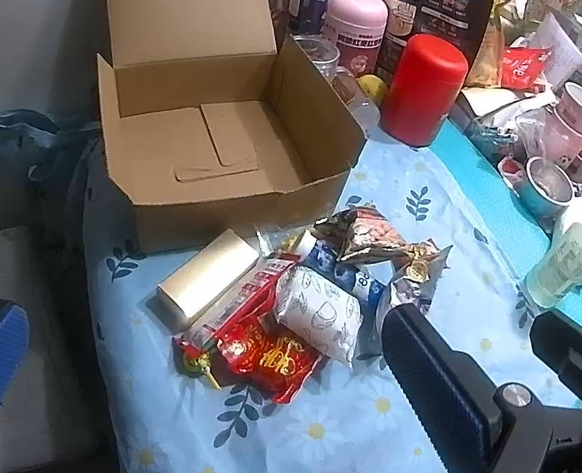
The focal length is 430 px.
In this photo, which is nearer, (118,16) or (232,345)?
(232,345)

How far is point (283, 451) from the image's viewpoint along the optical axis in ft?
1.113

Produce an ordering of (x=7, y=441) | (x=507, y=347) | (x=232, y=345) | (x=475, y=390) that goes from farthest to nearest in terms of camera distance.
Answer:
(x=7, y=441) > (x=507, y=347) > (x=232, y=345) > (x=475, y=390)

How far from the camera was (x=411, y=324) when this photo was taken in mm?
106

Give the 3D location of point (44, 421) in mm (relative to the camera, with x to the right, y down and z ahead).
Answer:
(-361, 305, 542)

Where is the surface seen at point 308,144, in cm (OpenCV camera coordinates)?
(2.3, -11.6, 54.1)

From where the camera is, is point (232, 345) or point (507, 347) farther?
point (507, 347)

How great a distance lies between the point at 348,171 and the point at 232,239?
0.463 feet

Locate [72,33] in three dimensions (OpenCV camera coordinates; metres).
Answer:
(-0.335, -0.317, 0.552)

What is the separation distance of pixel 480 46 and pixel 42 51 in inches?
27.91

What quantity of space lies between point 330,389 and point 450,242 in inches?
10.13

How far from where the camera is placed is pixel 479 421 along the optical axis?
7.3cm

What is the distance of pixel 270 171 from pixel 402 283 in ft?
0.750

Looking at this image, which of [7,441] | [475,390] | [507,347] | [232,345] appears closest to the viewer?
[475,390]

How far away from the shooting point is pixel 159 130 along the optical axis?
541mm

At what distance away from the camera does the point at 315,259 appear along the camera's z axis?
0.412m

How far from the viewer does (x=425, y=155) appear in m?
0.623

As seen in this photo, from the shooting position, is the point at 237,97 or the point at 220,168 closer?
the point at 220,168

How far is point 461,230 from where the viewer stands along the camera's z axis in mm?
541

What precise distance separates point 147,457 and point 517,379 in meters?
0.391

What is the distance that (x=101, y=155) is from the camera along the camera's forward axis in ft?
1.664

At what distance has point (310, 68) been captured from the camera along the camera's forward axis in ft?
1.639

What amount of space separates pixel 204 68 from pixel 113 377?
0.403m
